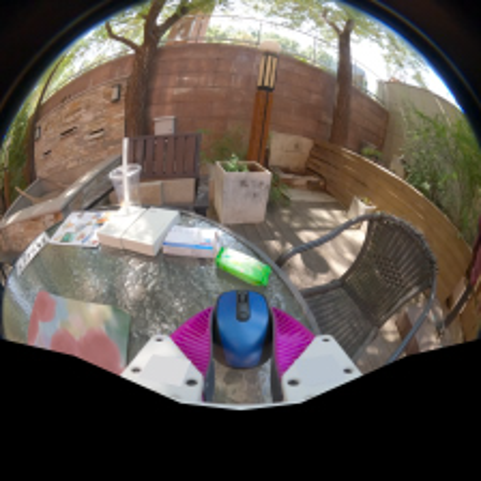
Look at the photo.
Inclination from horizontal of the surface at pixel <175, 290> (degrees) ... 0 degrees
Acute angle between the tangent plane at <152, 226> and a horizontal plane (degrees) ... 2 degrees
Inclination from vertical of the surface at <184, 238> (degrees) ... 87 degrees
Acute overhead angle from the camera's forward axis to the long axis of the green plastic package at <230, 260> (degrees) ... 72 degrees
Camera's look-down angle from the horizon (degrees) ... 39 degrees
